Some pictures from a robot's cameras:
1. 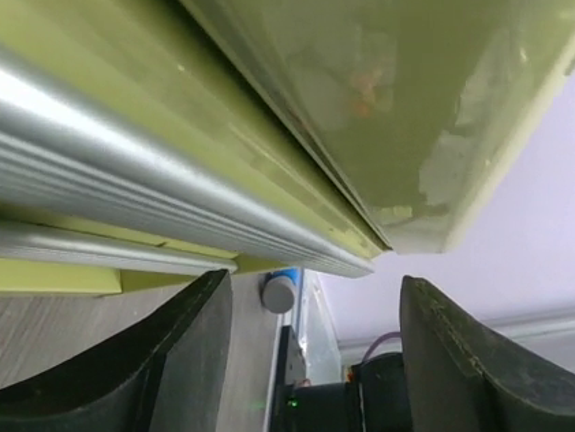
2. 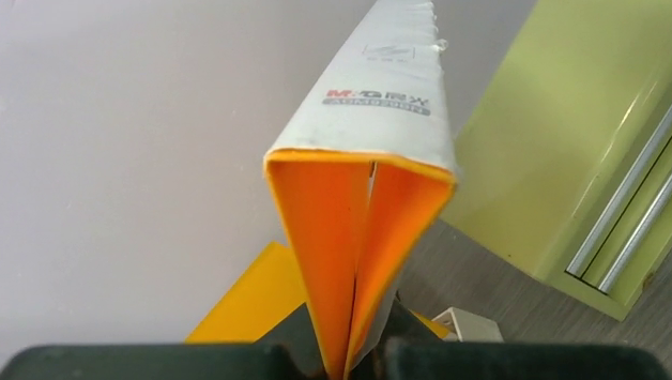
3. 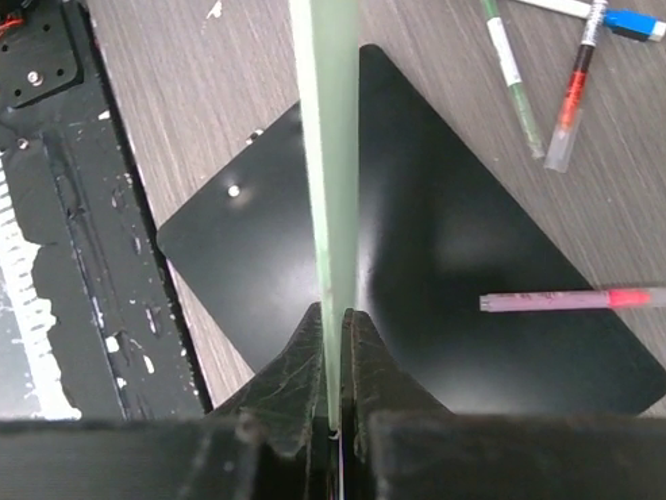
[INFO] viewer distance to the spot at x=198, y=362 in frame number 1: 109 millimeters.
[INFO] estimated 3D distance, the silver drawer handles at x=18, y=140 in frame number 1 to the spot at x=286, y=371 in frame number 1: 549 millimeters.
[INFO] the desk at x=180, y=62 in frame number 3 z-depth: 455 millimeters.
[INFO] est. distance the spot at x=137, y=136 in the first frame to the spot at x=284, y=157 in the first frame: 39 millimeters.
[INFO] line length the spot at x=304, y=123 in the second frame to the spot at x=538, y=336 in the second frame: 525 millimeters.
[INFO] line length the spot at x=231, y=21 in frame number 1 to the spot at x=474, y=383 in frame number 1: 54 millimeters.
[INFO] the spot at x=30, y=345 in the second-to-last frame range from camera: 621 millimeters.
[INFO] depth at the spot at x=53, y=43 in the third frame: 468 millimeters.
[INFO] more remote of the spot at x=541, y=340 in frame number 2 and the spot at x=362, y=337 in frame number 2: The spot at x=541, y=340 in frame number 2.
